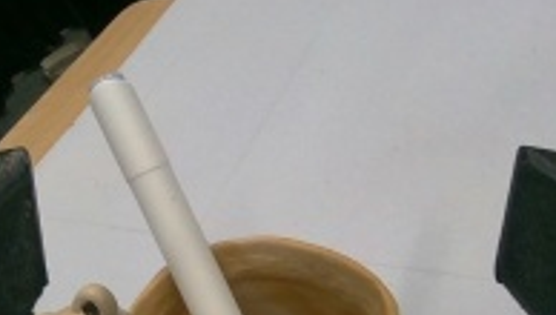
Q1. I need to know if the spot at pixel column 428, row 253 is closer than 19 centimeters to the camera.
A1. no

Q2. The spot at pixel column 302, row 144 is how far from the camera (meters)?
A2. ~0.325 meters

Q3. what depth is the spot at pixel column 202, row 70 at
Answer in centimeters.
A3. ~41.8 centimeters

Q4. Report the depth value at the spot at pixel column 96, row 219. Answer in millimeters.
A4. ~333 millimeters

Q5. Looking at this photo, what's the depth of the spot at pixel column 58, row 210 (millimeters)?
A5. ~351 millimeters

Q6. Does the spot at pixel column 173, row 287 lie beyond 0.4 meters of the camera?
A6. no

